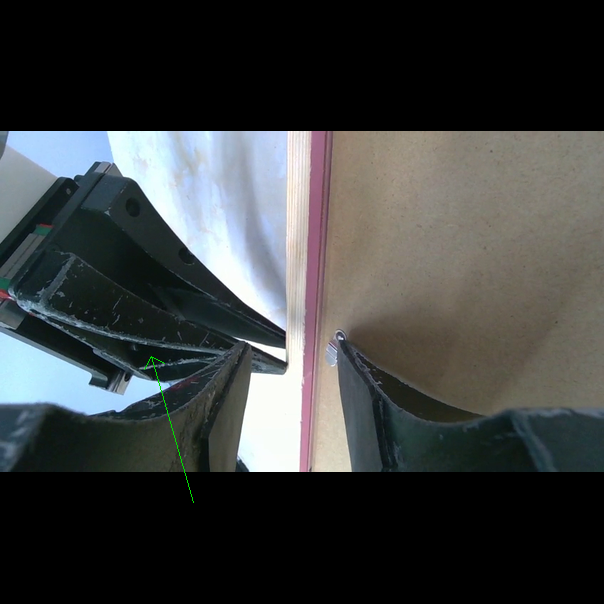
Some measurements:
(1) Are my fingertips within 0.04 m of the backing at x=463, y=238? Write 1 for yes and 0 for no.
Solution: 0
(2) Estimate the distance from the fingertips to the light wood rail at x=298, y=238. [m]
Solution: Distance is 0.051 m.
